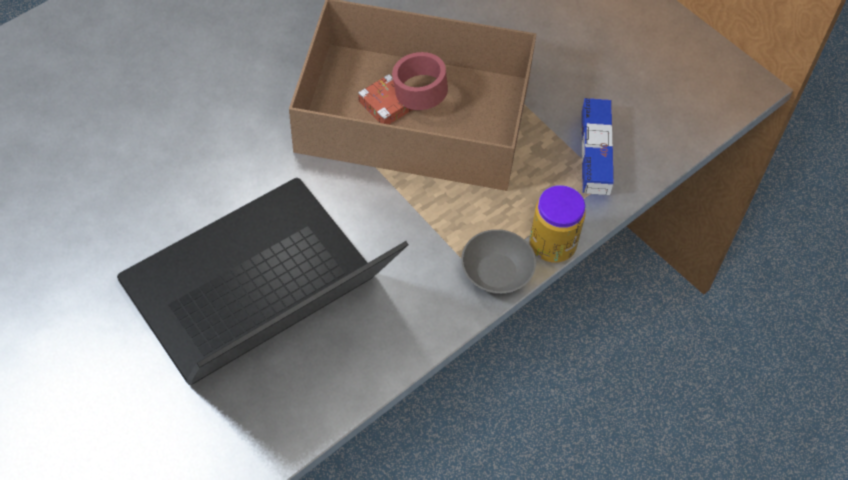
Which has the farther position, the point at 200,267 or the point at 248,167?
the point at 248,167

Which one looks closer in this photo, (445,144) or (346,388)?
(346,388)

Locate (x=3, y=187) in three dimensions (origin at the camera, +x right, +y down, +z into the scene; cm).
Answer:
(-71.4, -8.9, 199.2)

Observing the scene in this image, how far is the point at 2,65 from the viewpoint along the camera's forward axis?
2136 millimetres

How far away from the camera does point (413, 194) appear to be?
201.1 cm

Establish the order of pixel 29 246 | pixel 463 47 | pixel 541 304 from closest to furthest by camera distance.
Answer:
pixel 29 246 < pixel 463 47 < pixel 541 304

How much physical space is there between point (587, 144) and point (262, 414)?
0.726 m

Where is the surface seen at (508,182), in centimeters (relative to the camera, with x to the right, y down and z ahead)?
(14.4, -9.8, 199.9)

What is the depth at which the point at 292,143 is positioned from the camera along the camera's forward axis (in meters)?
2.028

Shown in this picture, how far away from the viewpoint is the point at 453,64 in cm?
216.3

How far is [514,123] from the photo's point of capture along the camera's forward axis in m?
2.098

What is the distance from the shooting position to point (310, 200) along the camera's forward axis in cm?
198.3

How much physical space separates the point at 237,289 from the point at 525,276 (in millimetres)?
466

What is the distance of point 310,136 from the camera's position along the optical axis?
200.1 cm

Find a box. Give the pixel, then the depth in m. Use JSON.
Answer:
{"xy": [382, 101], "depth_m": 2.080}

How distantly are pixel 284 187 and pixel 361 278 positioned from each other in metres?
0.289

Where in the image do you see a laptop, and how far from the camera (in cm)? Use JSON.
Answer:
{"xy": [246, 278], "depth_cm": 189.6}

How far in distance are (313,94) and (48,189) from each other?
489mm

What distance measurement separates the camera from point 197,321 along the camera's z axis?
72.85 inches
